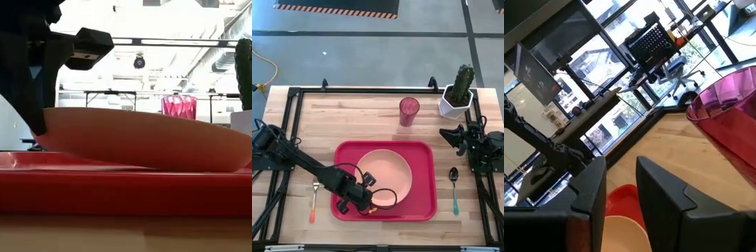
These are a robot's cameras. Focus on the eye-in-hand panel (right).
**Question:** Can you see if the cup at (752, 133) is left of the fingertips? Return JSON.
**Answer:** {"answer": false}

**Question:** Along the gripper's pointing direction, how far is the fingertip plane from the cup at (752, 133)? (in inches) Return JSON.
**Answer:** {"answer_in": 4.1}

